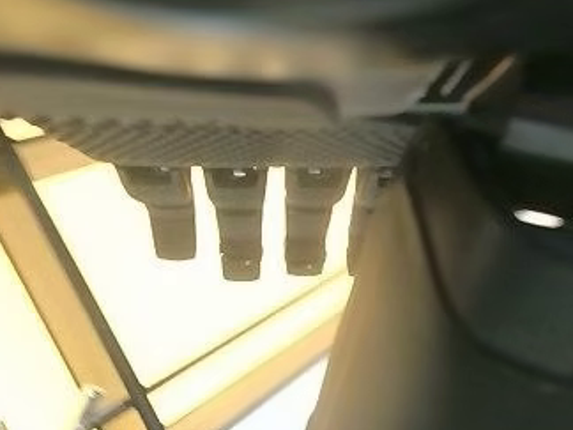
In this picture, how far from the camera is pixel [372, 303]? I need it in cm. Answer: ~6.2 cm.
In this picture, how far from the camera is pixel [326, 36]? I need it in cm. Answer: ~5.9 cm.
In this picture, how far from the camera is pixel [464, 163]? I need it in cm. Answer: ~5.5 cm.
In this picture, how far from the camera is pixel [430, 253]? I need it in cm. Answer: ~5.3 cm.
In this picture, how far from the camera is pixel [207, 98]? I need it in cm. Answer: ~7.4 cm.
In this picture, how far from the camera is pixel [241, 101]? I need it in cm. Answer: ~7.3 cm.
